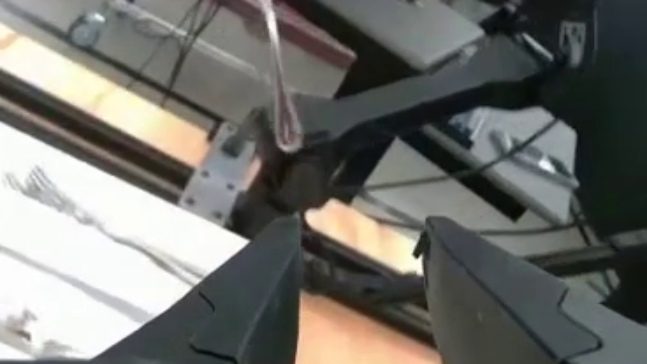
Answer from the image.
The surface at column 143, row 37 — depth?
Looks like 2.393 meters.
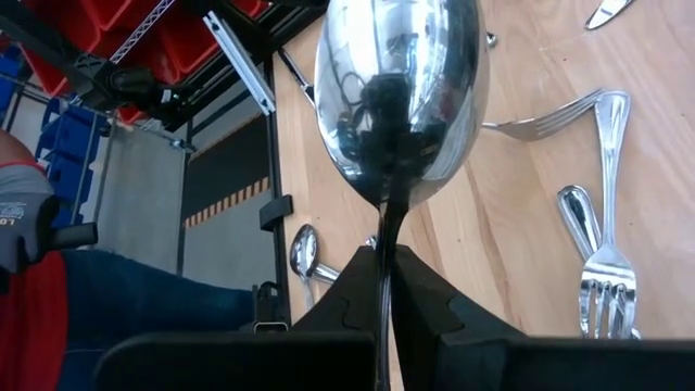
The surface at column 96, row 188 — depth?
Looks like 3.230 meters.
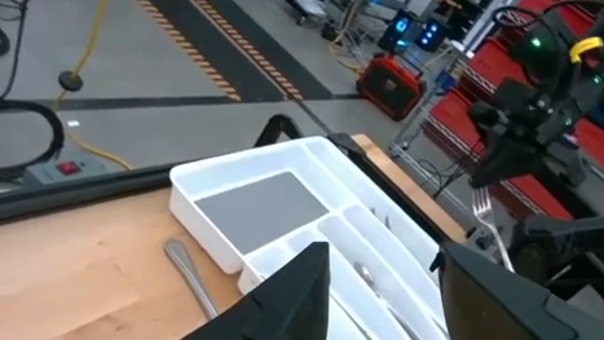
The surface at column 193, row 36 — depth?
Looks like 2.836 meters.
